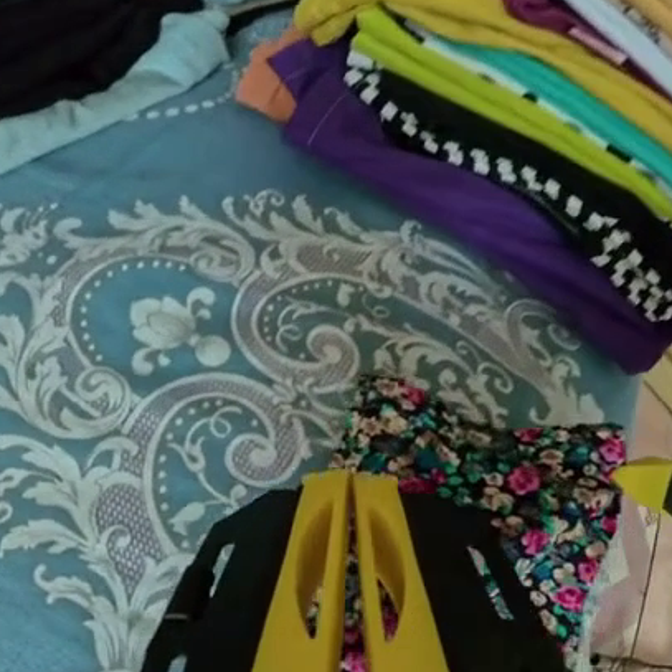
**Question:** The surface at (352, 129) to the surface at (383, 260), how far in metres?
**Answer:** roughly 0.130 m

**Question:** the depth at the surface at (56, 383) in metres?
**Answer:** roughly 0.288 m

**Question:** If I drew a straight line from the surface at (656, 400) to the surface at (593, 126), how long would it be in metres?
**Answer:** roughly 1.861 m

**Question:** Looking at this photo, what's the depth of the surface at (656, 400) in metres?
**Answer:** roughly 1.759 m

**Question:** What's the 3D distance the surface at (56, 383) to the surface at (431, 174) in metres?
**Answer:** roughly 0.364 m

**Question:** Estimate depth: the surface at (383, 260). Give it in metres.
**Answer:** roughly 0.443 m

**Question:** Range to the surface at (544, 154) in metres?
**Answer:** roughly 0.415 m

